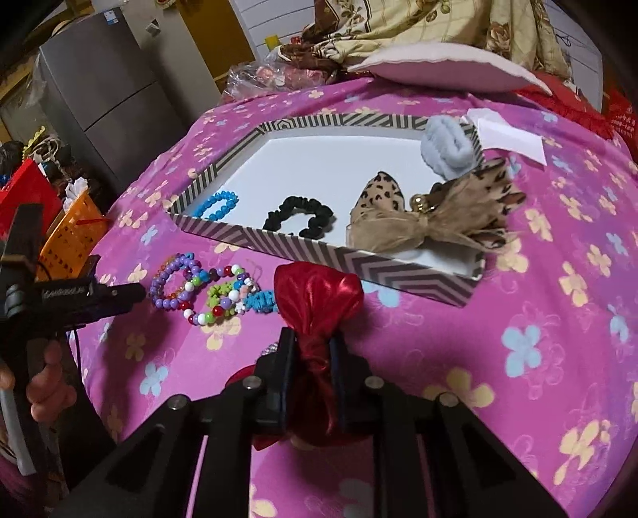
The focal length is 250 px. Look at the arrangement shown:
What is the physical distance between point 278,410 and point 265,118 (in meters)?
0.600

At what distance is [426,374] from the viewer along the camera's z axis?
0.415ft

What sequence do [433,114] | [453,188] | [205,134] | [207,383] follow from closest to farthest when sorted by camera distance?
[453,188], [207,383], [433,114], [205,134]

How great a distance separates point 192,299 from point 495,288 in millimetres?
259

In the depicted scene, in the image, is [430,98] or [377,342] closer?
[377,342]

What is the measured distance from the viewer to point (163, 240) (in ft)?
0.998

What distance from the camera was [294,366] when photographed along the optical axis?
9.4 cm

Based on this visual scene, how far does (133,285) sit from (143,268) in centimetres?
10.8

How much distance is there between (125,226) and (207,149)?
0.258 metres

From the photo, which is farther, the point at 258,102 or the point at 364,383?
the point at 258,102

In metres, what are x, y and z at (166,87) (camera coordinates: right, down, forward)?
(-0.990, -1.300, 1.121)

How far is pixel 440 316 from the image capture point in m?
0.143

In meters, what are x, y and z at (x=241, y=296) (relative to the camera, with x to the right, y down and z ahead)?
(-0.052, 0.018, 0.184)

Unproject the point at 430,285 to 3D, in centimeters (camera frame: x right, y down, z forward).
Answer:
(7.6, 0.8, 13.7)

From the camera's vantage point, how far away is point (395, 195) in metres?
0.175

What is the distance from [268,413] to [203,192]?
0.315 m

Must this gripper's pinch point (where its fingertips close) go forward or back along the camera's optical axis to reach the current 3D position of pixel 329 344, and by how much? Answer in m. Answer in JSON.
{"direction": "back", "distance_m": 0.023}

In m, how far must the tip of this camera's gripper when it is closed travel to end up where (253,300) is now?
0.067

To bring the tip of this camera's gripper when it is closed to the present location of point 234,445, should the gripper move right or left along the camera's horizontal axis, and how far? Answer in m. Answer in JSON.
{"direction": "left", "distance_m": 0.020}

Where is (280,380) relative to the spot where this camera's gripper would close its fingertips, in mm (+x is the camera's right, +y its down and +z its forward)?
(-11, 2, -48)

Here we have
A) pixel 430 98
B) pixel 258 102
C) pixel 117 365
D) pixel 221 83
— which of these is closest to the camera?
pixel 117 365

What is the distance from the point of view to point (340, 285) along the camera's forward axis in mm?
124

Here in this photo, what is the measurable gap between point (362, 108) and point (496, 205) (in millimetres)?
377

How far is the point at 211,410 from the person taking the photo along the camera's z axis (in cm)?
6.7

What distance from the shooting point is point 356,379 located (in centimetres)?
8.1

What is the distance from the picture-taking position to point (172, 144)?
3.804 ft

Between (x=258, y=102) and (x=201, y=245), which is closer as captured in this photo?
(x=201, y=245)
